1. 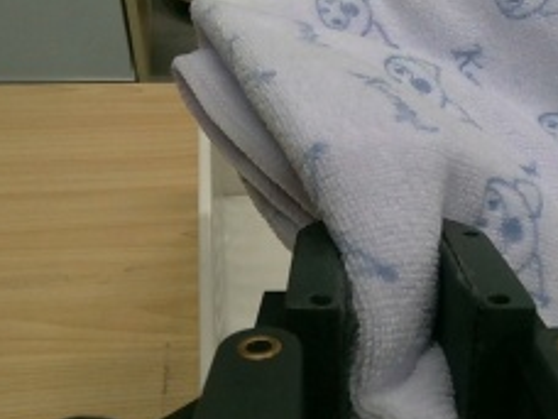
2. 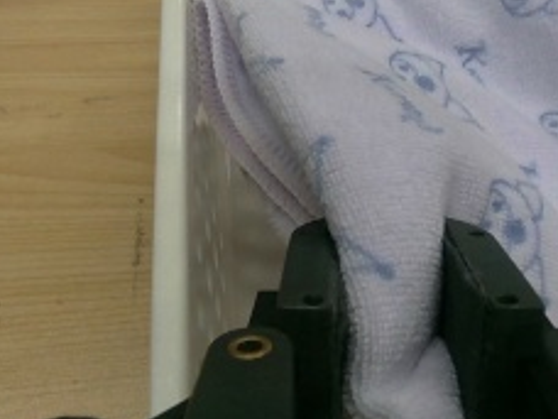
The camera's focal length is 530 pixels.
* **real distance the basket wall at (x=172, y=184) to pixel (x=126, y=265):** 9cm
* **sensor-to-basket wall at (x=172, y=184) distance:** 11cm
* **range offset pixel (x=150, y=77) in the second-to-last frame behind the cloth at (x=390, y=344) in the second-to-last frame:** 143cm
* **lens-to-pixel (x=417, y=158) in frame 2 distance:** 10cm
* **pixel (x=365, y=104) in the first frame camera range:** 11cm
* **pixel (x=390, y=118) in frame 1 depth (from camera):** 11cm
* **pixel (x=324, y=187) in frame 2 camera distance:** 9cm
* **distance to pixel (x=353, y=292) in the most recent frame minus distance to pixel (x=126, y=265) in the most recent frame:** -10cm
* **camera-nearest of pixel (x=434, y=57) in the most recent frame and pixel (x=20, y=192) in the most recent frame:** pixel (x=434, y=57) in the most recent frame
